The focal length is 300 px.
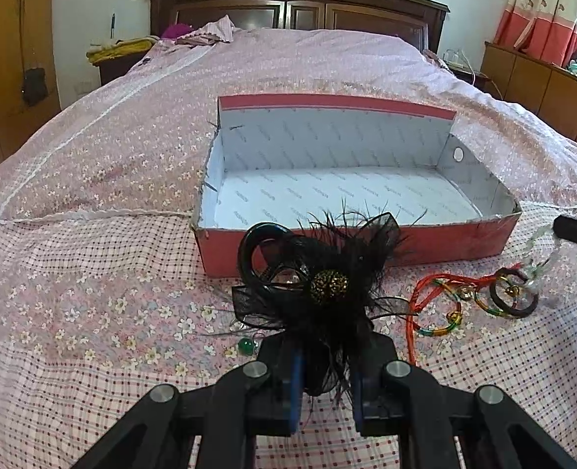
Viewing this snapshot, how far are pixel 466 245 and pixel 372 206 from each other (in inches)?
3.97

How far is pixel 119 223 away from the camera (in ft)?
0.849

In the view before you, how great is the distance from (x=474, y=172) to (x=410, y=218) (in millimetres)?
107

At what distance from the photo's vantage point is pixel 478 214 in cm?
28.2

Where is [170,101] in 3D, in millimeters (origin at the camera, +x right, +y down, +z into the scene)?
(-254, -275, 561)

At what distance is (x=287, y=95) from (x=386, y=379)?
11.17 inches

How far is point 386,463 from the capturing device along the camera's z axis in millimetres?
117

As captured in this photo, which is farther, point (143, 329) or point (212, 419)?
point (143, 329)

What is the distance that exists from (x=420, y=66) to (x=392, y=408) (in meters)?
1.469

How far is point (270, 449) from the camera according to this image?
0.126 metres

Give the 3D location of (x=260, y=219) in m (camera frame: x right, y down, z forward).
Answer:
(-0.025, -0.013, 0.270)

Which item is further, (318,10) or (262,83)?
(318,10)

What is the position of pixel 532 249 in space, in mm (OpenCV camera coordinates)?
(252, 15, 240)

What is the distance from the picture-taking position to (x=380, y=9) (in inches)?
61.93

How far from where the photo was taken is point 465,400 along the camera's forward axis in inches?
2.27

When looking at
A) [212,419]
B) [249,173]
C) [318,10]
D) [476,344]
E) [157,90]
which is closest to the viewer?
[212,419]

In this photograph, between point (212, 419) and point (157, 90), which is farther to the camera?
point (157, 90)

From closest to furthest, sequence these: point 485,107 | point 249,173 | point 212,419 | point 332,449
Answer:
point 212,419 → point 332,449 → point 249,173 → point 485,107

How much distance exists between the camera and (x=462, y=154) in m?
0.306

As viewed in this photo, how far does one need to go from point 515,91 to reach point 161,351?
2440 millimetres

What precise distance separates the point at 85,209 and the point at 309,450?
0.317m

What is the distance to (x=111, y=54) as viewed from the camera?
1344 millimetres

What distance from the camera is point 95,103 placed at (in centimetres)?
59.2
